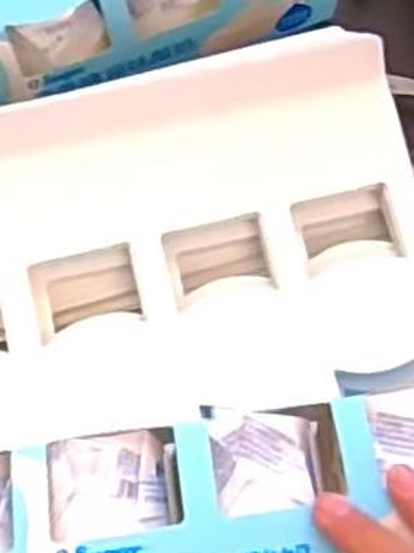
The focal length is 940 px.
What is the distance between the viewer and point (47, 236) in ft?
1.473

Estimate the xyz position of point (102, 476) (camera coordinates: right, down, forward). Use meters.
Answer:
(-0.041, 0.078, 0.380)

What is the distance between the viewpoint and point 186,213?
454 millimetres

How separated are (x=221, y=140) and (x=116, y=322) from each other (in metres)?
0.100

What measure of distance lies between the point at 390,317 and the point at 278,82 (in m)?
0.125

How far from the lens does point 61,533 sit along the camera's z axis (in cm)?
37.1

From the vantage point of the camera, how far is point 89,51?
1.647ft

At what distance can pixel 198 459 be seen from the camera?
1.251 ft

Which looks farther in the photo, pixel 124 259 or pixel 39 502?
pixel 124 259

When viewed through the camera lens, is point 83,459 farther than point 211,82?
No

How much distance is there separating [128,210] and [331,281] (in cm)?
10.4

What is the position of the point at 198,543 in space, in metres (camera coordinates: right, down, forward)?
(-0.003, 0.100, 0.368)

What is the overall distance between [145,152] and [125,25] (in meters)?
0.097

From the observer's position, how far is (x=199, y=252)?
1.538 feet

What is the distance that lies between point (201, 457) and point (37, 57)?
232mm

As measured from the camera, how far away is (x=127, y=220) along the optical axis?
451 mm

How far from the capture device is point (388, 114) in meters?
0.470

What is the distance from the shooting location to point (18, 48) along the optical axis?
48.2cm

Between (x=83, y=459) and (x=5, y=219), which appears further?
(x=5, y=219)

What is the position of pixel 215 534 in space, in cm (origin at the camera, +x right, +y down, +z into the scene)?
(0.4, 9.8, 36.9)

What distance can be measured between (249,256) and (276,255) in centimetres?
2.2
